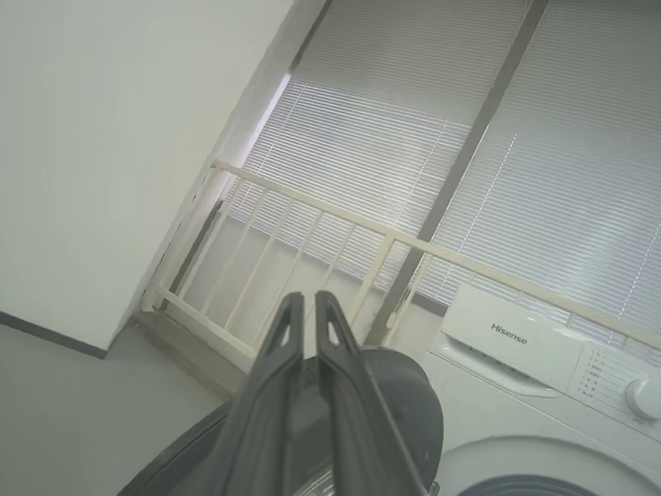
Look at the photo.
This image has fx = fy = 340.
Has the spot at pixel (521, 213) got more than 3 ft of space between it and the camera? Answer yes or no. yes
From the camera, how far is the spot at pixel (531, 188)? 4.9 ft
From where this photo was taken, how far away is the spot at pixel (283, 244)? 5.4 ft
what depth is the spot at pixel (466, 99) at 5.7 ft
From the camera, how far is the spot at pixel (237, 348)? 5.2 ft
